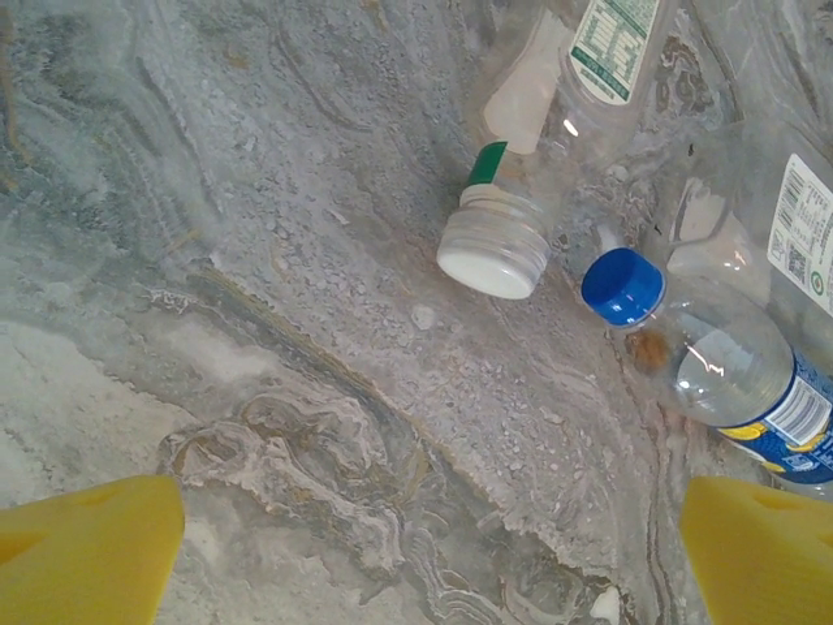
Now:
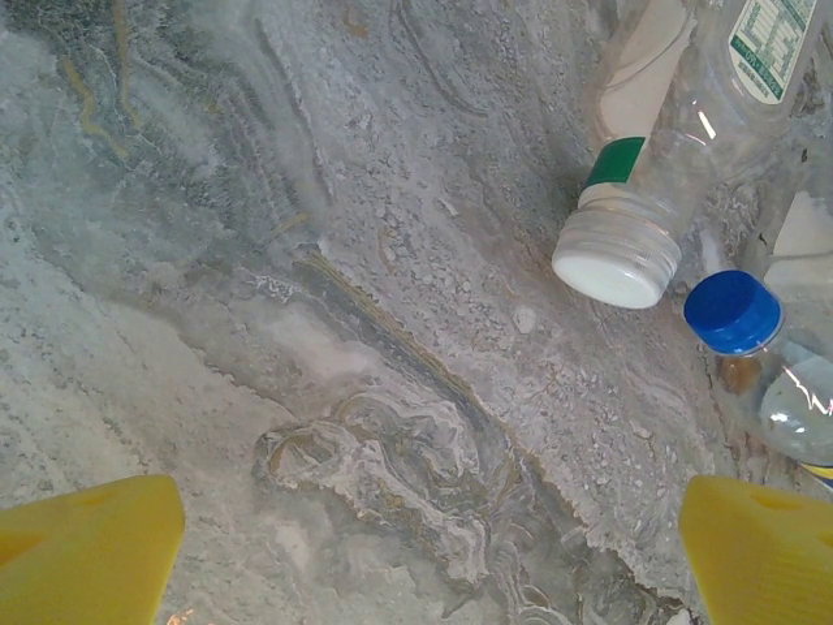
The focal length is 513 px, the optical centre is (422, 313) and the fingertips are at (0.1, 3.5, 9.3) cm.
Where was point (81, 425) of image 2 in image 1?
out of view
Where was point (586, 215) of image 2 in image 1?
[463, 215]
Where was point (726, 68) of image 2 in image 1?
[570, 76]
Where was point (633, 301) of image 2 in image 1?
[511, 292]
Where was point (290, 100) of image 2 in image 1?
[176, 129]
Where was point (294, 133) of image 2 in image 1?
[181, 158]
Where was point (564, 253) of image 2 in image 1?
[445, 251]
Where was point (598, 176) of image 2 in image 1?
[472, 178]
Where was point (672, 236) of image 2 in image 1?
[539, 231]
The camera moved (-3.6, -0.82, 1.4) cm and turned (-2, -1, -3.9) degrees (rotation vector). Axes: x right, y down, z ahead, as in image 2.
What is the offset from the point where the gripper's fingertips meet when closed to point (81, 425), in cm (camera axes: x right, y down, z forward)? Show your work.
In image 1: out of view, so can't triangulate
Depth ≈ 14.0 cm
Right of the camera ≈ -9.5 cm
Down from the camera ≈ 3.1 cm
Offset = (right, down, depth) − fingertips = (-9.5, 3.1, 14.0) − (0.1, 3.5, 9.3) = (-9.6, -0.4, 4.7) cm
Between the fingers? no
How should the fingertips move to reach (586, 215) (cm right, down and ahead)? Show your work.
In image 1: (463, 215)
Lens distortion: small
Corrected for the turn = (463, 215) rotated by (2, 1, 3.9) degrees = (480, 200)
Parallax in x = 480 − 586 = -106 px
Pixels from centre = 480 − 422 = 58 px
Depth = (focal length × move right − pixels from centre × move ahead) ÷ parallax = (513 × (-3.6) − 58 × 1.4) ÷ (-106) = (-1846.8 − 81.2) ÷ (-106) = -1928 ÷ (-106) = 18.2 cm
Right of the camera = (x − centre x) × depth ÷ focal length = (586 − 422) × 18.2 ÷ 513 = 5.8 cm
Down from the camera = (y − centre y) × depth ÷ focal length = (215 − 313) × 18.2 ÷ 513 = -3.5 cm
Offset = (right, down, depth) − fingertips = (5.8, -3.5, 18.2) − (0.1, 3.5, 9.3) = (5.7, -7.0, 8.9) cm
Between the fingers? no
